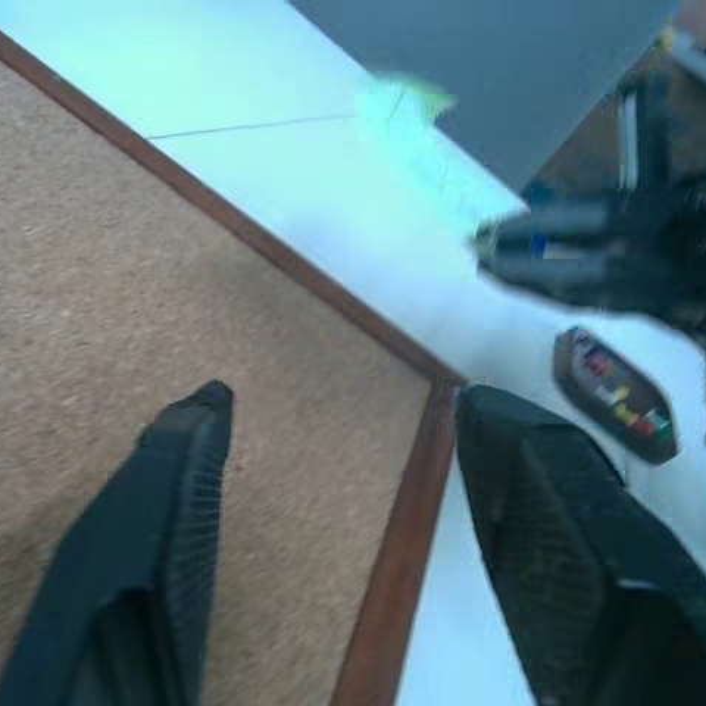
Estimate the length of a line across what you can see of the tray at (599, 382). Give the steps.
Physical size: about 9.9 cm
Endpoints: (555, 345), (677, 447)
Size in pixels = sqrt((677 - 555)^2 + (447 - 345)^2) = 159 px
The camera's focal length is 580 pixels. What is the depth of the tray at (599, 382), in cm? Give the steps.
Distance from the camera = focal length * physical size / size in pixels = 580 * 9.9 / 159 = 36.1 cm
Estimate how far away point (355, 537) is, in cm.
19.3
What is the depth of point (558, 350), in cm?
39.5
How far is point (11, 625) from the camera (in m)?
0.13
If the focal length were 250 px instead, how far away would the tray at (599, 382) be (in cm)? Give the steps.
Distance from the camera = focal length * physical size / size in pixels = 250 * 9.9 / 159 = 15.6 cm
